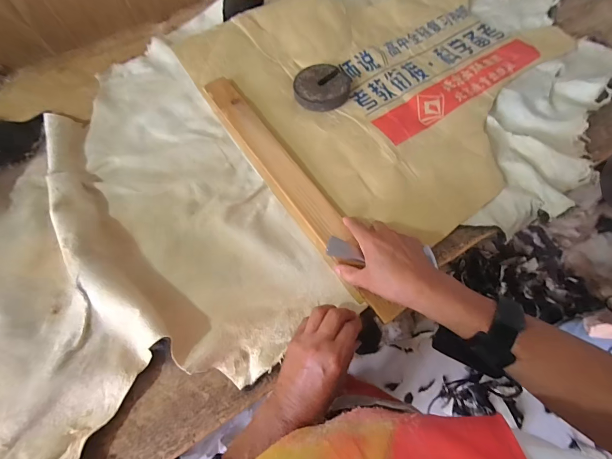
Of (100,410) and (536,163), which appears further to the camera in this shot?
(536,163)

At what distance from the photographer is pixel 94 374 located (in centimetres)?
33.6

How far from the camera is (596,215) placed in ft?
3.381

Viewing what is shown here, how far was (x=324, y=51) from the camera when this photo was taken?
56.7 cm

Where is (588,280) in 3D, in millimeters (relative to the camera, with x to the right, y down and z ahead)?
(1103, 200, 1190)

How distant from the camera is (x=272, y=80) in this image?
546mm

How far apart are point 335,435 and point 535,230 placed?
1335 millimetres

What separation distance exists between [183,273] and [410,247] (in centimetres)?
28.8

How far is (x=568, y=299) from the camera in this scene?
3.864 ft

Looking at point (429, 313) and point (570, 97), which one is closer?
point (429, 313)

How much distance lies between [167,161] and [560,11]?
812 millimetres

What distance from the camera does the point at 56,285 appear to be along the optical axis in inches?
15.60

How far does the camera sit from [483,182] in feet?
1.424

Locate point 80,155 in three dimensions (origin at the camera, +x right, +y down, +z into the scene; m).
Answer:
(-0.356, -0.117, 0.480)

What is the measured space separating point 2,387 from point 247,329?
280 mm

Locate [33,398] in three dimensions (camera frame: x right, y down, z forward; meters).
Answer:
(-0.297, 0.184, 0.332)

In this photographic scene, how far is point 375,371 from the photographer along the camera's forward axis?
115.6cm

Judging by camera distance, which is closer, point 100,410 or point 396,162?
point 100,410

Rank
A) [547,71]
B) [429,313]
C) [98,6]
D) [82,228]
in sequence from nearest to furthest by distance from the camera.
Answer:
1. [429,313]
2. [82,228]
3. [547,71]
4. [98,6]

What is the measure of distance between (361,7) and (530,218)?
19.74 inches

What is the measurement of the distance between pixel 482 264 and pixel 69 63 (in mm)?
1437

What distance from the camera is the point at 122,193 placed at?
0.452 metres

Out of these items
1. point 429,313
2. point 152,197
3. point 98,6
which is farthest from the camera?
point 98,6
